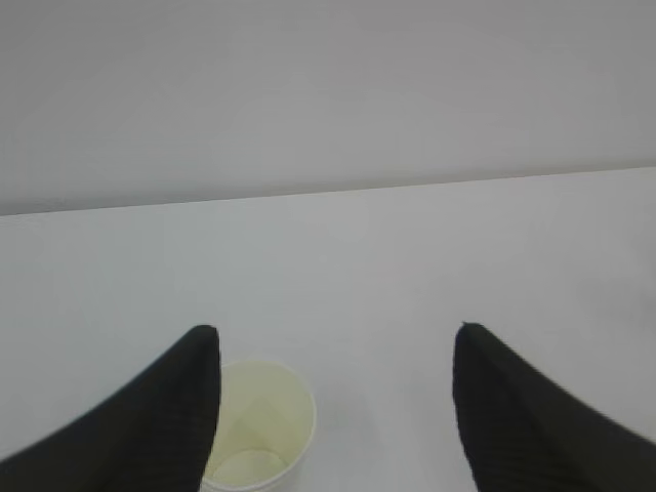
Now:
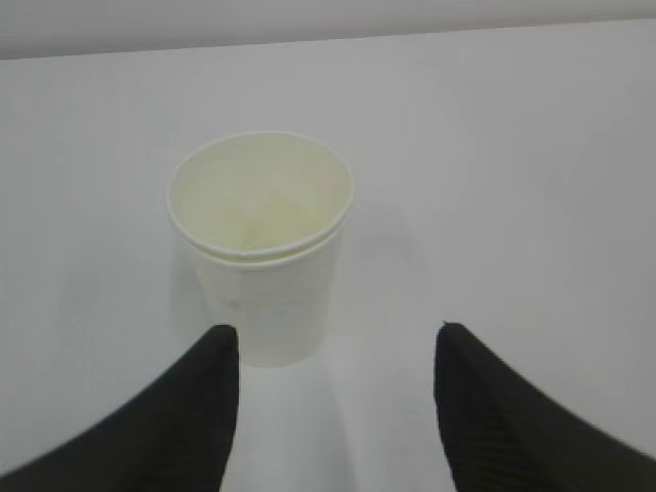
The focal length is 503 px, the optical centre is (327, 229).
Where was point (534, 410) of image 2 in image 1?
on the gripper
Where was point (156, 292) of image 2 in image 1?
hidden
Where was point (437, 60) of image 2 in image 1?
[397, 221]
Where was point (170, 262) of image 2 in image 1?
hidden
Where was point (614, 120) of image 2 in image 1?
[538, 289]
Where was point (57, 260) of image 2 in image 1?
hidden
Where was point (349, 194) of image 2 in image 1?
[313, 428]
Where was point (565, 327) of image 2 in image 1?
out of view
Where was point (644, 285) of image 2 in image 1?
hidden
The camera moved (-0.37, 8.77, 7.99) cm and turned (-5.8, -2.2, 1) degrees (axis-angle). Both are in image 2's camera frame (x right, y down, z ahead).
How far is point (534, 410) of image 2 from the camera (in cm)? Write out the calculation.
Same point in image 1: it moves with the camera, so can't triangulate
Depth ≈ 8.1 cm
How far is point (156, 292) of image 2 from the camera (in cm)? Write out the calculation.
Same point in image 1: hidden, so can't triangulate
Depth ≈ 25.6 cm
